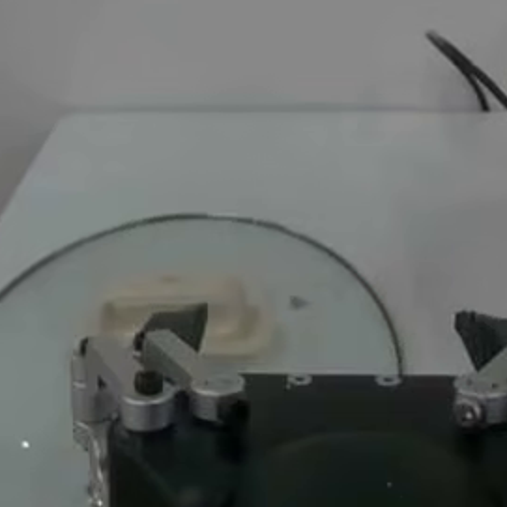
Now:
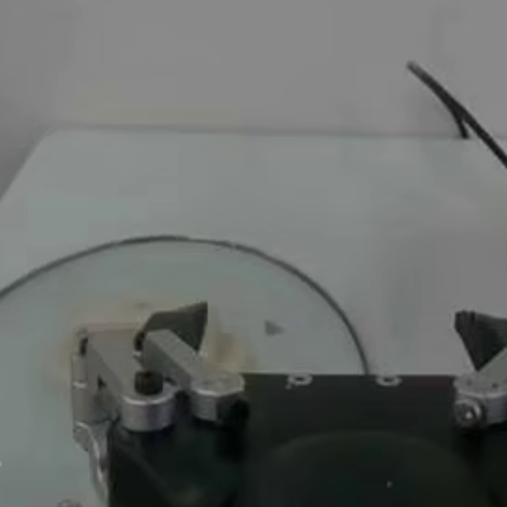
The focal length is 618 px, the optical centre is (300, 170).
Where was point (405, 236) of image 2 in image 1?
[429, 209]
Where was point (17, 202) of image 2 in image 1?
[37, 185]
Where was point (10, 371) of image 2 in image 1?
[36, 350]
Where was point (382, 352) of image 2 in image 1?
[410, 324]
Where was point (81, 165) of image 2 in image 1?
[99, 147]
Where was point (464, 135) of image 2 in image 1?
[486, 107]
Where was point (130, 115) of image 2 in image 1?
[146, 96]
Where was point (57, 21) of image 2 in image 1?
[70, 2]
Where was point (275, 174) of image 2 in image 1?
[295, 151]
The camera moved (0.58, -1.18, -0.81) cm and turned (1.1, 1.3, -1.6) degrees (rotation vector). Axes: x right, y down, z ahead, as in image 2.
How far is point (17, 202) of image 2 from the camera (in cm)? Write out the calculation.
Same point in image 1: (37, 185)
Lens distortion: small
Corrected for the turn = (37, 185) rotated by (-1.1, -1.3, 1.6) degrees = (20, 189)
Parallax in y = 189 - 202 = -13 px
Pixels from centre = 189 - 170 = 19 px
Depth = (focal length * move down - pixels from centre * move ahead) / parallax = (618 * (-1.18) - 19 * (-0.81)) / (-13) = (-729.24 - (-15.39)) / (-13) = -713.85 / (-13) = 54.9 cm
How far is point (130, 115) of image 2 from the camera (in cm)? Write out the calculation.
Same point in image 1: (146, 96)
Lens distortion: small
Corrected for the turn = (146, 96) rotated by (-1.1, -1.3, 1.6) degrees = (133, 103)
Parallax in y = 103 - 115 = -12 px
Pixels from centre = 103 - 170 = -67 px
Depth = (focal length * move down - pixels from centre * move ahead) / parallax = (618 * (-1.18) - (-67) * (-0.81)) / (-12) = (-729.24 - 54.27) / (-12) = -783.51 / (-12) = 65.3 cm
